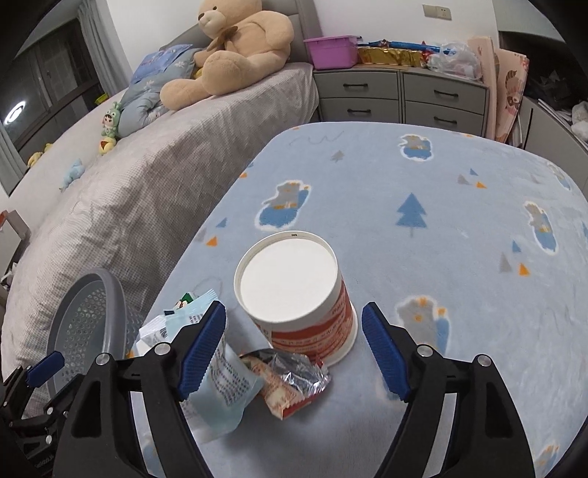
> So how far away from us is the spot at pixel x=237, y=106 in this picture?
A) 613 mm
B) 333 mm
A)
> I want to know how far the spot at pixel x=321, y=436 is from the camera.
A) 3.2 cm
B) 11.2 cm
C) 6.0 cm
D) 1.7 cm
B)
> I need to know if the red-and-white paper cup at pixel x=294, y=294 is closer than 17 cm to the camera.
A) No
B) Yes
B)
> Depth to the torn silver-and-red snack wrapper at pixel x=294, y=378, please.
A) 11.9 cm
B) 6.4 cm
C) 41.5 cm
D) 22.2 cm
A)
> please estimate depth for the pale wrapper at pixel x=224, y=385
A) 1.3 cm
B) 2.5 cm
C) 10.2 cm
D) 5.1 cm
C)
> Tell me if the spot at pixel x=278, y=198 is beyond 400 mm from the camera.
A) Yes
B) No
B)
